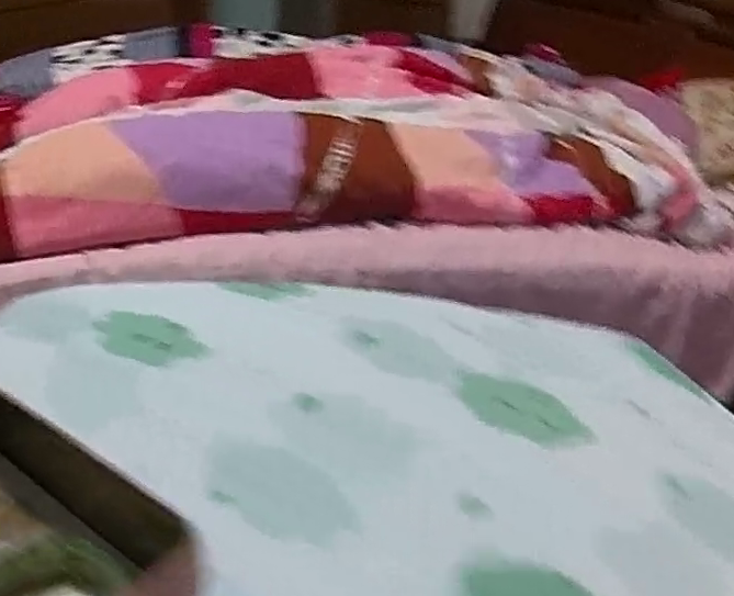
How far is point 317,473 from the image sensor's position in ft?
0.878

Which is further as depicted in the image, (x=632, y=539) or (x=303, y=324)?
(x=303, y=324)

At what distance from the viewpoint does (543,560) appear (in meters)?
0.239

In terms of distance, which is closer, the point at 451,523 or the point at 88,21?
the point at 451,523

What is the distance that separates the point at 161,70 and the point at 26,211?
0.465m

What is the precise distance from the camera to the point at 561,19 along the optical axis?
92.89 inches

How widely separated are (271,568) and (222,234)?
2.269 feet

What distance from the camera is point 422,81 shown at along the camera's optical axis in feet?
4.347

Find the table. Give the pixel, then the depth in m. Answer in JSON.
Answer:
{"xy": [544, 424], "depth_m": 0.314}

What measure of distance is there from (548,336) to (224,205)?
58.2 cm

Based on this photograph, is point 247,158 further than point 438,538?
Yes

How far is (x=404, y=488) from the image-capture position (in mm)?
266

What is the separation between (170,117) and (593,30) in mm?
1822

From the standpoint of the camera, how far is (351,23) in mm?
3245

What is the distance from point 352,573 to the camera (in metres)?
0.223

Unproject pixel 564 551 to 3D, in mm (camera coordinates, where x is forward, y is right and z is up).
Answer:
(244, 81, -92)

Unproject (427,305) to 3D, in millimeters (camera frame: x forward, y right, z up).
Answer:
(404, 36, -4)

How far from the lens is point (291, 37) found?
2230mm
